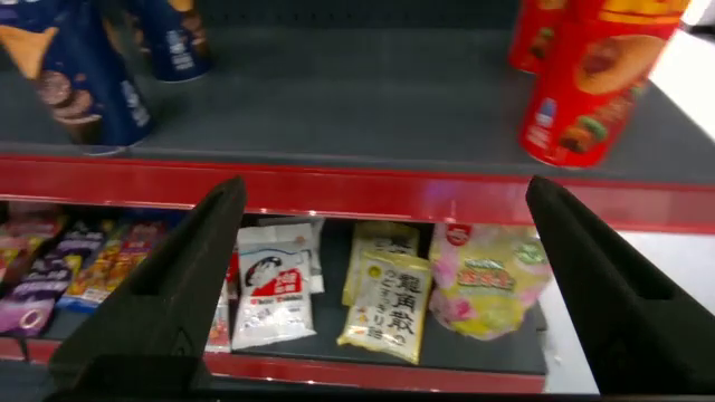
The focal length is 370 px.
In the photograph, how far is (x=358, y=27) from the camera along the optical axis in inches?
19.61

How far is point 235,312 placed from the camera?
65.2 cm

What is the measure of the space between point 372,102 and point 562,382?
111.9cm

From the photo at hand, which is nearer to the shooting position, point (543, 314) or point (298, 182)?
point (298, 182)

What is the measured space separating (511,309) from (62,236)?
902 mm

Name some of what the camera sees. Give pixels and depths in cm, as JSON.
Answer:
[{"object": "blue can", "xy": [78, 78], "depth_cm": 26.0}, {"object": "red can", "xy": [587, 89], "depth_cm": 23.3}, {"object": "packets", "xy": [385, 296], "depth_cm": 64.7}, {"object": "red lip", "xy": [447, 195], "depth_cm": 28.0}]

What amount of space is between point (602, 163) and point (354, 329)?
0.46 meters

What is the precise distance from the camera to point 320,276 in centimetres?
67.6

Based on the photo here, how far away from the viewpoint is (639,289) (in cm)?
8.2

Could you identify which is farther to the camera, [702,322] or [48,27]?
[48,27]

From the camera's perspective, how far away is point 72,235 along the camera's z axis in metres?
0.77

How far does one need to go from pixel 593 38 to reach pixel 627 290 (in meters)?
0.20

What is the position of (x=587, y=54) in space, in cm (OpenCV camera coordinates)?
(14.4, -8.9, 22.2)

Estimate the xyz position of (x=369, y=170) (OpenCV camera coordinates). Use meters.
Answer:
(0.013, -0.023, 0.282)

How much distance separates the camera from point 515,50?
0.39 m

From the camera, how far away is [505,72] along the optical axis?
0.39m

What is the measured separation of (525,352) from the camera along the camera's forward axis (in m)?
0.61

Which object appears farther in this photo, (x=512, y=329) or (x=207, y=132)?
(x=512, y=329)
